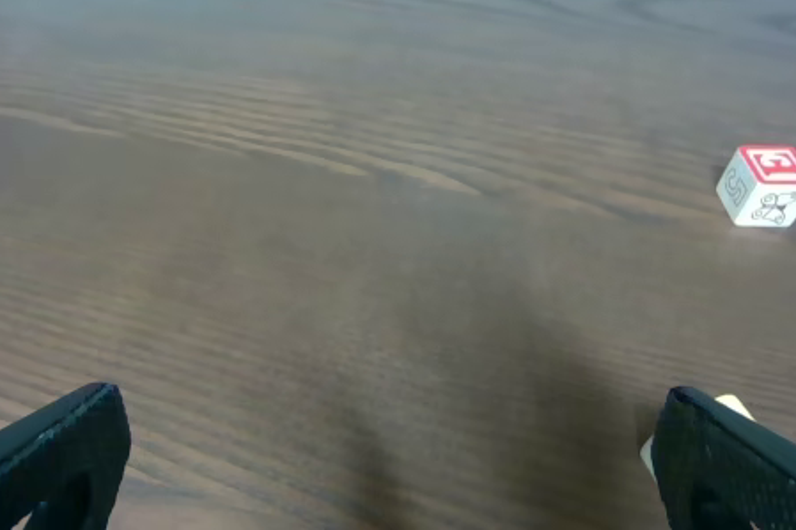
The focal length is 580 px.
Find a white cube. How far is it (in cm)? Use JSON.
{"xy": [768, 183], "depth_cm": 28.4}
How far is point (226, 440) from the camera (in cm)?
22.6
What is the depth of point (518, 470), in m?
0.217
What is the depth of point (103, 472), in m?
0.089
